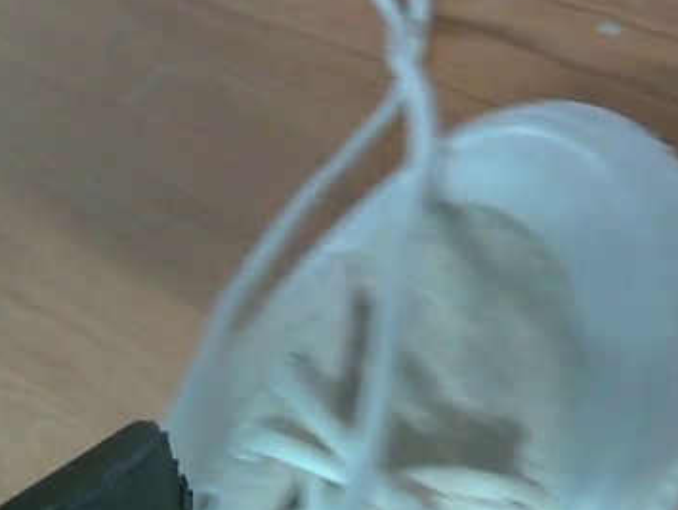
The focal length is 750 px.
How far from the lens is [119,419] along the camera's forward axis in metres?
0.259

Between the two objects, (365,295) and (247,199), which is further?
(247,199)

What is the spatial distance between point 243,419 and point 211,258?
9.6cm

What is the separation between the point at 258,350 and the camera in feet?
0.560

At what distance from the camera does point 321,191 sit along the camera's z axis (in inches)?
9.16

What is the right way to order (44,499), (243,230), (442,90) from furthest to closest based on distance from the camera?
1. (243,230)
2. (442,90)
3. (44,499)

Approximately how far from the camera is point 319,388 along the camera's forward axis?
16.0cm

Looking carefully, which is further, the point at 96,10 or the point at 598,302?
the point at 96,10

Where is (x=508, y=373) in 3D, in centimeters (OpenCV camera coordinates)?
(3.3, 2.3, 14.6)

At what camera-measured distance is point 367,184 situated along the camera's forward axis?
22.4cm

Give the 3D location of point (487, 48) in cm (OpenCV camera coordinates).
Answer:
(4.3, -6.0, 21.1)

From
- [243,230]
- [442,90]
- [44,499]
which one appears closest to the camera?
[44,499]

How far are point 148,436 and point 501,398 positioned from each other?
3.17 inches

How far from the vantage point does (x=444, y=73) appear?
0.217 meters

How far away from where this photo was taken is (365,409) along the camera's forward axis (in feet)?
0.520

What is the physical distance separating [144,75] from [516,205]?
0.184 metres

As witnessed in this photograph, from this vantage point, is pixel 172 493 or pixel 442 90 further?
pixel 442 90

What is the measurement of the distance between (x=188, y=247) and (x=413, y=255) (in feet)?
0.389

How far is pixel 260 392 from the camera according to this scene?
165 millimetres

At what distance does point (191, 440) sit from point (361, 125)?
10.6 cm

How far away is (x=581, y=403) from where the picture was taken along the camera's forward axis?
138 mm

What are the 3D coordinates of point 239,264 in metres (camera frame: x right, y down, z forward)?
(-0.031, 0.003, 0.244)

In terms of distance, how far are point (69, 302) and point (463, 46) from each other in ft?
0.545
